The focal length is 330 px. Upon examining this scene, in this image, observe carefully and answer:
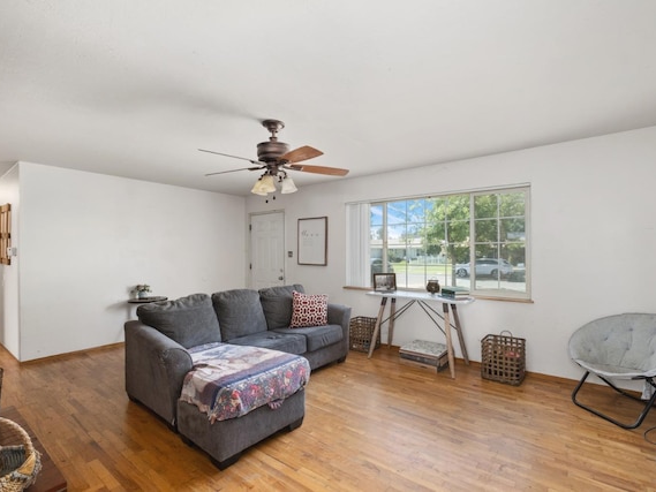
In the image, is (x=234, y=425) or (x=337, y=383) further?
(x=337, y=383)

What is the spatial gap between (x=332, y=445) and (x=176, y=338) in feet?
4.95

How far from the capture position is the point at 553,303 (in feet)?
10.6

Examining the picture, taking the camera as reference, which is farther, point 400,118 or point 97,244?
point 97,244

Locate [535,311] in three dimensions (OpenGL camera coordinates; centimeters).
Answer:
(213, -67, -332)

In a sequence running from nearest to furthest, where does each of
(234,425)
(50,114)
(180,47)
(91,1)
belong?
(91,1)
(180,47)
(234,425)
(50,114)

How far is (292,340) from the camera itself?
3.24 m

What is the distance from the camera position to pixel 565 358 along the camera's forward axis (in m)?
3.15

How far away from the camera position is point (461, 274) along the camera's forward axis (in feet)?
12.8

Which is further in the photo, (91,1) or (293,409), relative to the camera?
(293,409)

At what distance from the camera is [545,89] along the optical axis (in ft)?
6.99

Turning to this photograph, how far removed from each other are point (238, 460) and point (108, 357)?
2914 mm

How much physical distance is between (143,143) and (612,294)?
4596 millimetres

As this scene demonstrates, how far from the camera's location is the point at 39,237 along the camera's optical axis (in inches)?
158

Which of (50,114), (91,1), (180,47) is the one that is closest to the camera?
(91,1)

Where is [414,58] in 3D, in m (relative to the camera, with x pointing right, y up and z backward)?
(0.47, 1.02, -1.79)

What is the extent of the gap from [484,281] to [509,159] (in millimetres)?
1362

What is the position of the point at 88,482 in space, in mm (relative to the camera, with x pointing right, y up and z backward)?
(-1343, -1329, -1922)

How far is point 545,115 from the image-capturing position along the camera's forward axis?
255 cm

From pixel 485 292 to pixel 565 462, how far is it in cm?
194

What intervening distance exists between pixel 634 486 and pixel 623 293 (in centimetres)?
174

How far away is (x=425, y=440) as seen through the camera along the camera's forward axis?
2.24m

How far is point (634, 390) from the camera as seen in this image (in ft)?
9.37
